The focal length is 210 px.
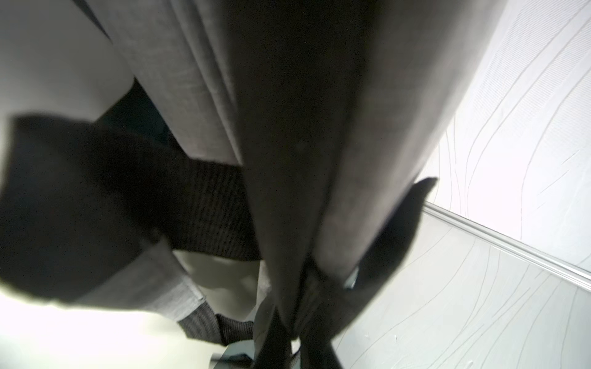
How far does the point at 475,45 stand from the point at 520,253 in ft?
2.670

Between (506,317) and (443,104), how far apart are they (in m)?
0.773

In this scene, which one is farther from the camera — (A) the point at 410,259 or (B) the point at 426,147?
(A) the point at 410,259

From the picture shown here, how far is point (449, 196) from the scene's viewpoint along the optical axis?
66.0 centimetres

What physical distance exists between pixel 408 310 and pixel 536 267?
14.05 inches

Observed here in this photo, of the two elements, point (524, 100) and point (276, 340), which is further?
point (524, 100)

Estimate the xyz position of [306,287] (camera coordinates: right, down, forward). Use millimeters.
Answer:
(5, 39, 79)

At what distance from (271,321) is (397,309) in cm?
73.4

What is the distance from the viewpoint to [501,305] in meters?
0.555

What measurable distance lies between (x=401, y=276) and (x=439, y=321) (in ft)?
0.446

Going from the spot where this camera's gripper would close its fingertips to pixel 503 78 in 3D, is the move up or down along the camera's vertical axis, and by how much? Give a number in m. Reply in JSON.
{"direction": "up", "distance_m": 0.223}

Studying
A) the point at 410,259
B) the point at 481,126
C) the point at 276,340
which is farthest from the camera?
the point at 410,259

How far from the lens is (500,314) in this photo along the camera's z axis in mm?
549

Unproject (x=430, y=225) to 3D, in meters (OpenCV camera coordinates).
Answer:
(0.484, 0.149, 0.726)

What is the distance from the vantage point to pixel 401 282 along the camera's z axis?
670 mm

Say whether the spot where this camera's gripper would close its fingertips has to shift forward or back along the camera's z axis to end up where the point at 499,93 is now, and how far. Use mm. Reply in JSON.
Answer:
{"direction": "forward", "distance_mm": 295}

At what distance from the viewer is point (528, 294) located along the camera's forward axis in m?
0.549

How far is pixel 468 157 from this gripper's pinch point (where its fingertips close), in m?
0.633

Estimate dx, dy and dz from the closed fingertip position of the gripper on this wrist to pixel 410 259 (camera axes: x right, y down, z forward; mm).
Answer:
(395, 199, 599)

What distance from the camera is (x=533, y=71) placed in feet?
1.108

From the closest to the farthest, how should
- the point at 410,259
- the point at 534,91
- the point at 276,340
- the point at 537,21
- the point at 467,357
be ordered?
the point at 276,340 → the point at 537,21 → the point at 534,91 → the point at 467,357 → the point at 410,259

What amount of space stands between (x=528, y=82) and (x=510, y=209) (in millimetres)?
355

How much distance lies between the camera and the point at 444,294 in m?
0.612

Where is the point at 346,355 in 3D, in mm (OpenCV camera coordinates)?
(162, 501, 628)

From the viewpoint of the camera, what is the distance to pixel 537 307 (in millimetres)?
531

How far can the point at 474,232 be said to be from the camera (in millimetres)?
664

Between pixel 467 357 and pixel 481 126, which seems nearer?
pixel 481 126
